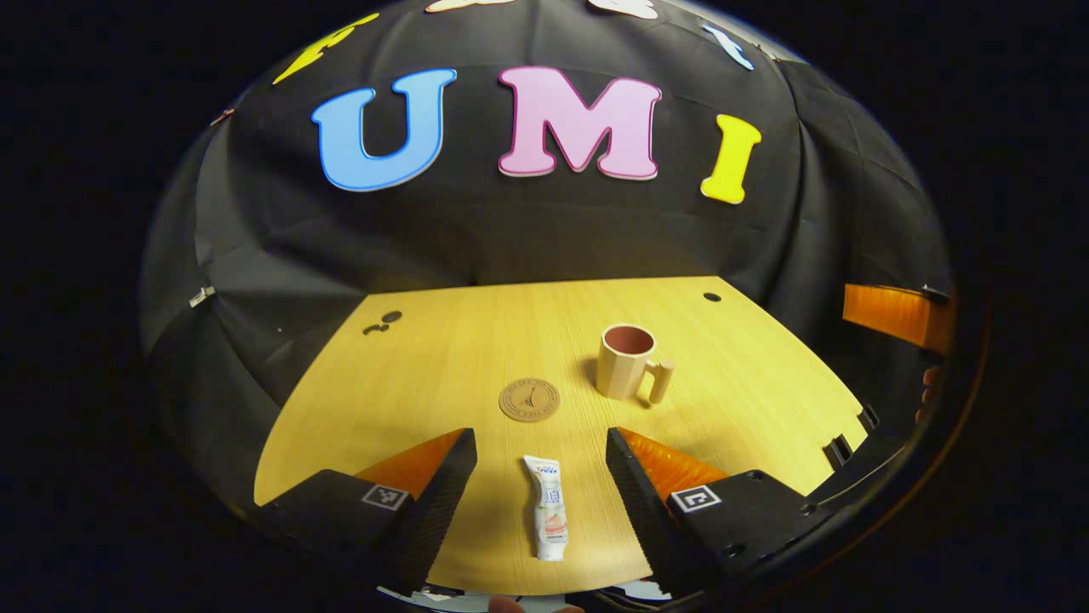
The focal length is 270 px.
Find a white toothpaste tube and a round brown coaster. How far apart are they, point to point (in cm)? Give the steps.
White toothpaste tube: pixel (545, 519), depth ~ 21.2 cm
Round brown coaster: pixel (530, 400), depth ~ 38.4 cm
Difference across the image ~ 10.6 cm
Depth difference = 38.4 - 21.2 = 17.2 cm
Straight-line distance = sqrt(difference across the image**2 + depth difference**2) = sqrt(10.6**2 + 17.2**2) = 20.2 cm
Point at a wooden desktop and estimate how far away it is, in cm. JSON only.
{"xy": [442, 358], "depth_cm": 46.4}
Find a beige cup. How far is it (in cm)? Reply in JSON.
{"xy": [629, 363], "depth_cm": 34.0}
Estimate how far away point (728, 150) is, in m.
0.462
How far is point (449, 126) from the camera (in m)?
0.399
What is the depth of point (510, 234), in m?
0.599
